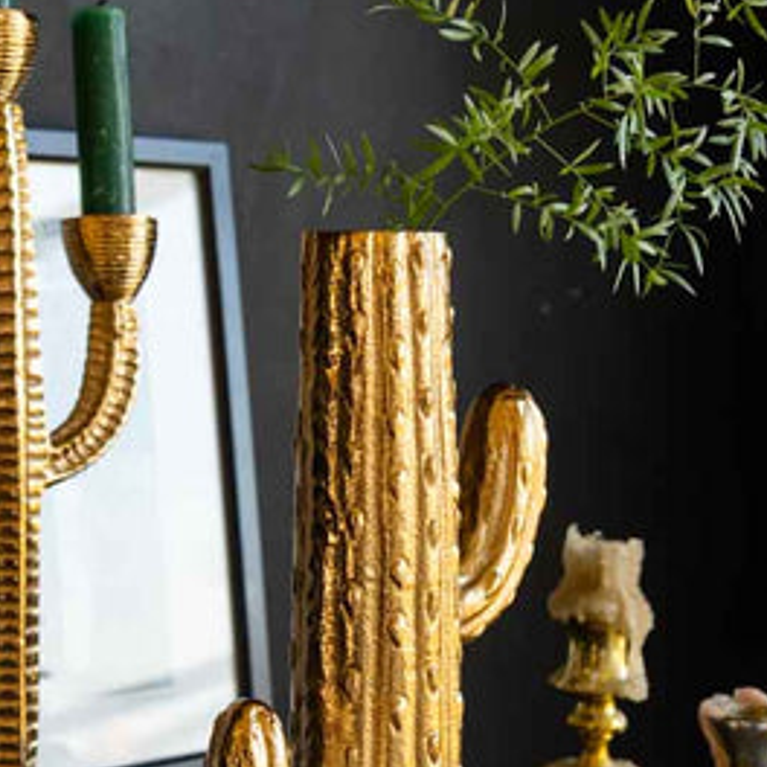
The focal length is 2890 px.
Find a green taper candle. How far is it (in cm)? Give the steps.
Position in the image: (103, 111)
Edge pixels: (97, 7), (108, 213)
Span in pixels = √((108 - 97)² + (213 - 7)²) = 206 px
Actual span ≈ 8.7 cm
Distance from the camera = focal length × actual span / span in pixels = 2890 × 8.7 / 206 = 122.1 cm
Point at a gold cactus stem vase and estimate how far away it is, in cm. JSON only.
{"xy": [376, 646], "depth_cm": 108.3}
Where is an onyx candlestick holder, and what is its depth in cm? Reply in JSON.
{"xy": [597, 721], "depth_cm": 130.4}
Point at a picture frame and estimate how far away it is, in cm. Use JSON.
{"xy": [149, 495], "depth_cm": 145.1}
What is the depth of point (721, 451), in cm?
181.2
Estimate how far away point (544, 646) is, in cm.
169.6
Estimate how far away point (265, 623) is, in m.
1.507
